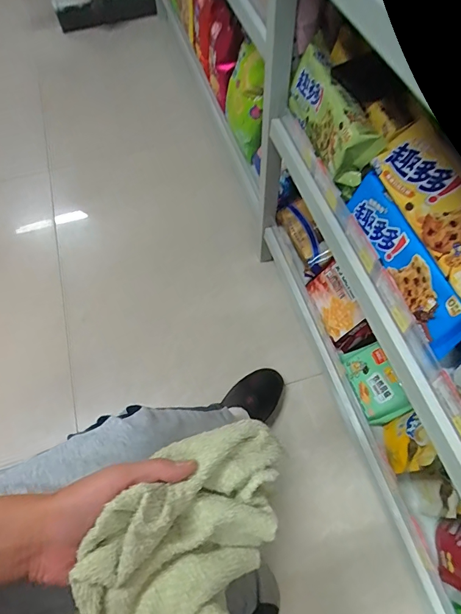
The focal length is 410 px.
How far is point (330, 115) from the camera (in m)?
0.517
